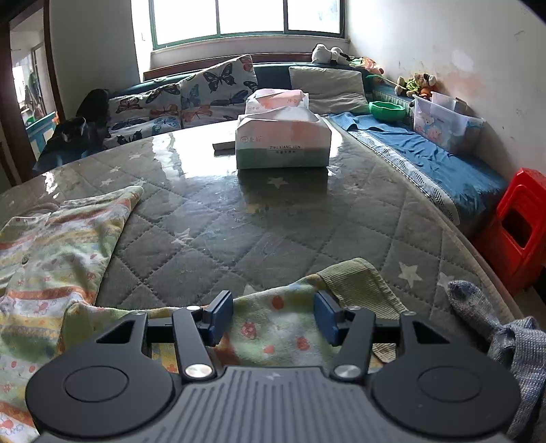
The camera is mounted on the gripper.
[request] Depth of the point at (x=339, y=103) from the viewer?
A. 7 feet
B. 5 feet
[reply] B
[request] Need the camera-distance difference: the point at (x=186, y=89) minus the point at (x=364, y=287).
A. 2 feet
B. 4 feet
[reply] B
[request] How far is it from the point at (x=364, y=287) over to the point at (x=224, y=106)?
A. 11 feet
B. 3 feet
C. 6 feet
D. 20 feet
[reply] C
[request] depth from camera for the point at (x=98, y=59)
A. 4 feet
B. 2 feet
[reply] A
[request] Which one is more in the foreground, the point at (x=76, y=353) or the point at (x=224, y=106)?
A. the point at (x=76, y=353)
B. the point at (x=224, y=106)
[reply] A
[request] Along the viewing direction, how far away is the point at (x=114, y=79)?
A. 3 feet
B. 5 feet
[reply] B
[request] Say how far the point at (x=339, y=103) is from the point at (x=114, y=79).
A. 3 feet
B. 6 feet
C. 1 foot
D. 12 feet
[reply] B
